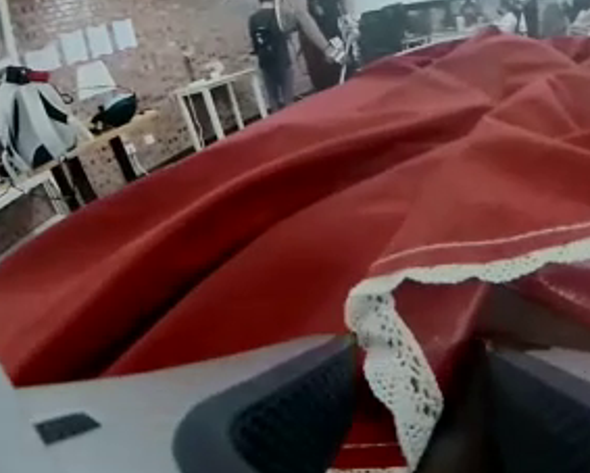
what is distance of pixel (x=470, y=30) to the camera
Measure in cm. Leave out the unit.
294.1
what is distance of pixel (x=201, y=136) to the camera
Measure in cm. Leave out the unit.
391.7
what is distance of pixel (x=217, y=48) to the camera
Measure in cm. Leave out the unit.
385.1
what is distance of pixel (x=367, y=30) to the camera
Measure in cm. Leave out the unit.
259.4
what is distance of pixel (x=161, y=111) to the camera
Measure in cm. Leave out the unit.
352.0
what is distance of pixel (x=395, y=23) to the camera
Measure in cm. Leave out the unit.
246.7
